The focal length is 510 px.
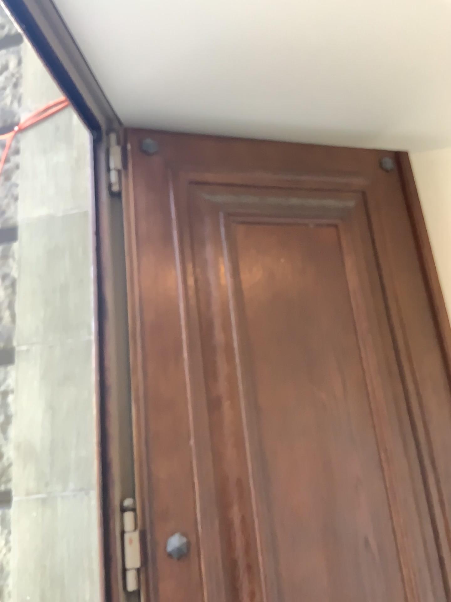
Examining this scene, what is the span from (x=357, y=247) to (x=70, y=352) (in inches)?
43.5

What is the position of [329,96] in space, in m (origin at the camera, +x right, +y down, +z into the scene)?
(0.38, -0.72, 1.85)

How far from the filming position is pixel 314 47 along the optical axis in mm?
1621

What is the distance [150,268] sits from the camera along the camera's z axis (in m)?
1.65

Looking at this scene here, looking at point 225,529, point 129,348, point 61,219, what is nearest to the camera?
point 225,529

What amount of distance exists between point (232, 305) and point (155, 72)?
0.80m

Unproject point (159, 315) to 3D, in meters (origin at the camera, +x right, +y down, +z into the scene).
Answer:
(-0.20, 0.06, 1.60)

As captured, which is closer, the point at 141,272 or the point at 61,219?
the point at 141,272

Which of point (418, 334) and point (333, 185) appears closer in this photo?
point (418, 334)

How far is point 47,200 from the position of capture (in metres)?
2.03

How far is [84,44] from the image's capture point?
1524mm

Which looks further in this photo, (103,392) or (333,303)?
(333,303)

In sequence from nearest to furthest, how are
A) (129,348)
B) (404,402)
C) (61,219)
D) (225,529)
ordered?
(225,529), (129,348), (404,402), (61,219)

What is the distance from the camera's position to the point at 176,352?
1.57 meters

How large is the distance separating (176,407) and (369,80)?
1295 millimetres

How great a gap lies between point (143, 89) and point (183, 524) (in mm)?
1375

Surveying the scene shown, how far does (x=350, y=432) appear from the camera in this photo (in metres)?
1.64

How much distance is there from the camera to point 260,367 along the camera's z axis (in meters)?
1.63

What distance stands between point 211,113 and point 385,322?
3.24ft

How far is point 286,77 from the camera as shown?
1738 mm

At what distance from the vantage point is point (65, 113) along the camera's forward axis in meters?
2.08

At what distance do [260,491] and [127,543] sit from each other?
0.40 metres

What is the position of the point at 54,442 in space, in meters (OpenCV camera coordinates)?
(-0.57, 0.49, 1.71)
